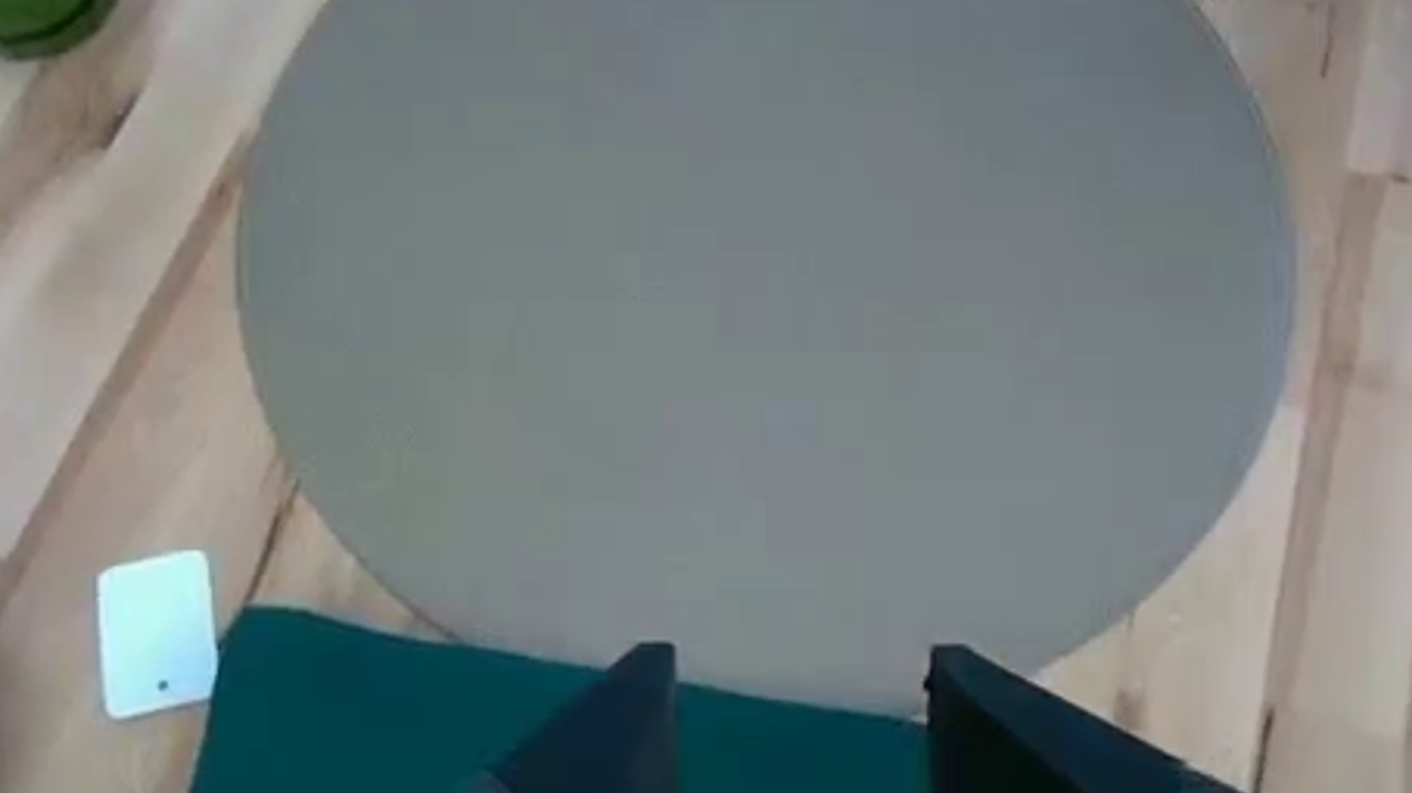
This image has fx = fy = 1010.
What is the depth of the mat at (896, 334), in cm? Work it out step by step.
Actual size: about 36.6 cm
Endpoints: (244, 334), (1289, 334)
Size in pixels = 1289 - 244 = 1045 px
Depth = focal length * actual size / size in pixels = 1010 * 36.6 / 1045 = 35.4 cm
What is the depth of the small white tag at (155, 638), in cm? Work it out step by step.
Actual size: about 5.1 cm
Endpoints: (148, 556), (163, 711)
Size in pixels = sqrt((163 - 148)^2 + (711 - 556)^2) = 156 px
Depth = focal length * actual size / size in pixels = 1010 * 5.1 / 156 = 33.0 cm
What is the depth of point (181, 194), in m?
0.367
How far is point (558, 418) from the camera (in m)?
0.340
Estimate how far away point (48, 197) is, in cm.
36.7
